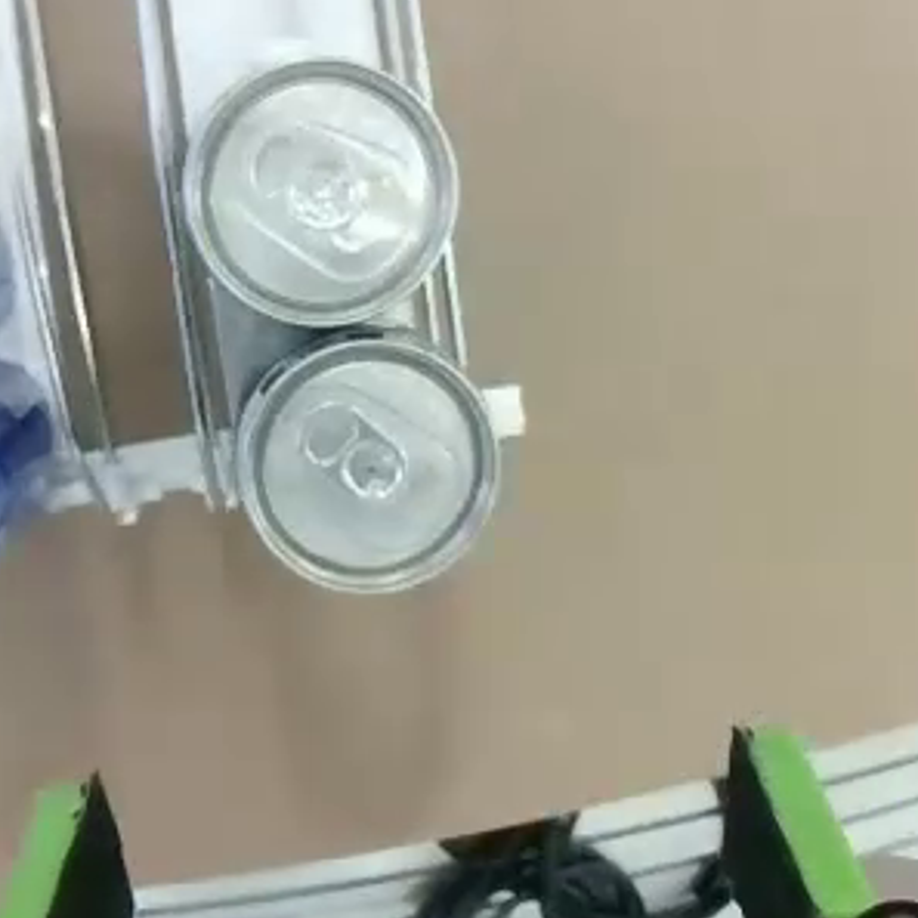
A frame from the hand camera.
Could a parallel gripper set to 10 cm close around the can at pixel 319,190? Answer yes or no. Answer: yes
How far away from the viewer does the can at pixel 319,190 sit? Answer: 221 mm
